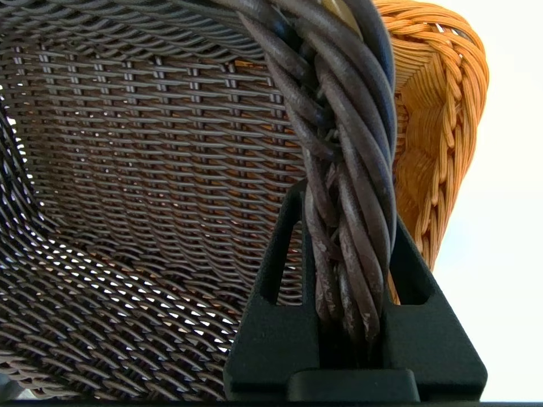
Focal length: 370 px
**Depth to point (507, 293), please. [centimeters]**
Around 26.5 centimeters

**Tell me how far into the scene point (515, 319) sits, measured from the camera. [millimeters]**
Around 266 millimeters

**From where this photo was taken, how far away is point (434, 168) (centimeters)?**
Around 18.3 centimeters

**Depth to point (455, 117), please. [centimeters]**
Around 17.2 centimeters

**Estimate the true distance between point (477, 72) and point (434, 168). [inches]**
Around 1.9 inches

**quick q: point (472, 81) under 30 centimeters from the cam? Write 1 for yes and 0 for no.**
1

